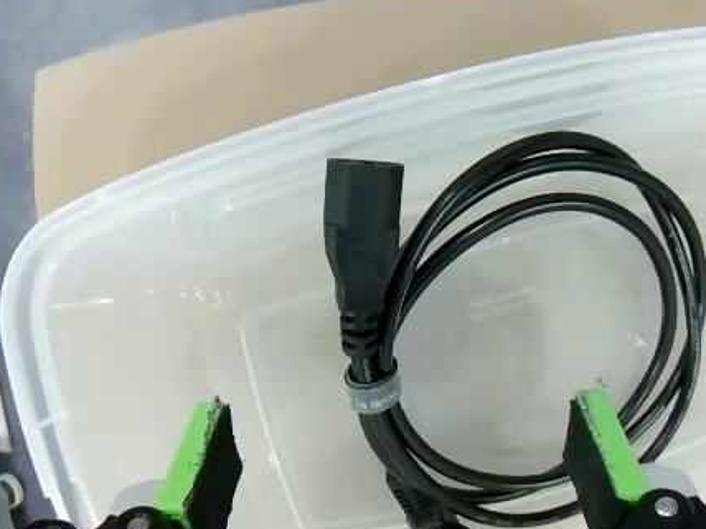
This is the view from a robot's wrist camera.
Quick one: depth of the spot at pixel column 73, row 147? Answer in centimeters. 29 cm
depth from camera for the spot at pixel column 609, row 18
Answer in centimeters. 25 cm
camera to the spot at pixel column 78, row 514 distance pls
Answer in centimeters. 17 cm
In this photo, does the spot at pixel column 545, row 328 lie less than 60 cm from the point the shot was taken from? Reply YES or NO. YES
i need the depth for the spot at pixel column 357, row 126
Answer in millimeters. 162 mm
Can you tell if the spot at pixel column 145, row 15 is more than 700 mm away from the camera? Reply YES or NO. YES
